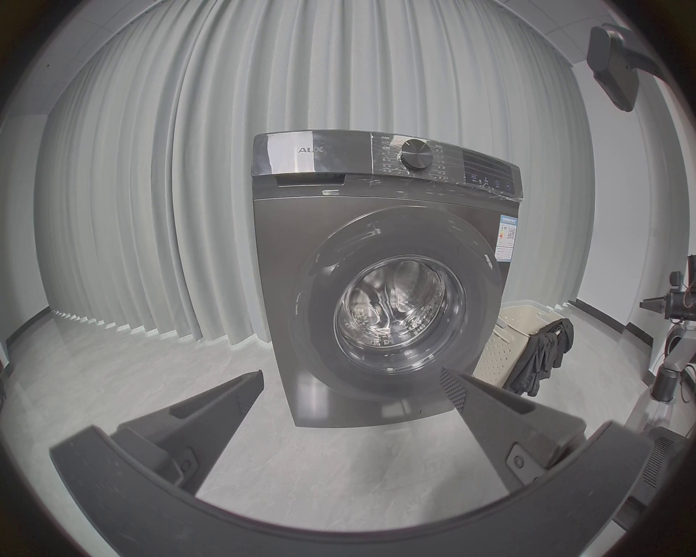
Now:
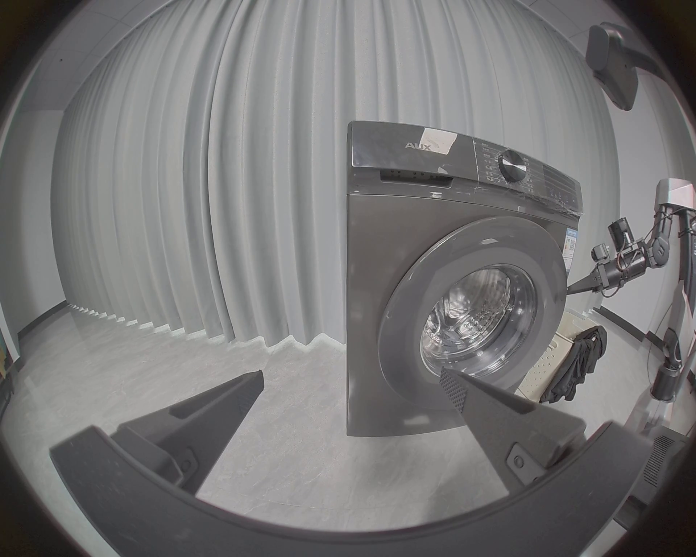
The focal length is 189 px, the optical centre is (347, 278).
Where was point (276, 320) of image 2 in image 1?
[239, 319]
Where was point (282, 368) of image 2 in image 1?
[245, 364]
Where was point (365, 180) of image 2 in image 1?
[265, 186]
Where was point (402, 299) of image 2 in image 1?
[302, 291]
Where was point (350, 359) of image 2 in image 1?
[276, 349]
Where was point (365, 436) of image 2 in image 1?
[313, 427]
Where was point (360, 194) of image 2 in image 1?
[262, 199]
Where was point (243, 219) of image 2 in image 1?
[204, 223]
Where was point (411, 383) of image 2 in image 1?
[334, 373]
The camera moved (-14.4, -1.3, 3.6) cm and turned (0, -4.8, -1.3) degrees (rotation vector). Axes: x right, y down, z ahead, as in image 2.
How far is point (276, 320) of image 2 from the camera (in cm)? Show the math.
In image 1: (239, 319)
Lens distortion: too large to triangulate
Depth ≈ 96.2 cm
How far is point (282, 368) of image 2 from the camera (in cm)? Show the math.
In image 1: (245, 364)
Lens distortion: too large to triangulate
Depth ≈ 82.8 cm
